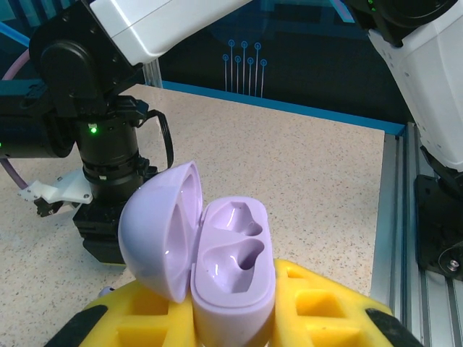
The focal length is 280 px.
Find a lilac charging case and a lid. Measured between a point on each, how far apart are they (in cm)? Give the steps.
Lilac charging case: at (179, 249), depth ≈ 6.8 cm
Lid: at (161, 215), depth ≈ 6.1 cm
Difference in the image plane ≈ 1.0 cm
Depth difference = 6.8 - 6.1 = 0.7 cm
Total distance = sqrt(difference in the image plane^2 + depth difference^2) = sqrt(1.0^2 + 0.7^2) = 1.2 cm
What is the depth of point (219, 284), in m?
0.068
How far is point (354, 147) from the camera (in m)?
0.577
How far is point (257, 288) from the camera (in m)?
0.062
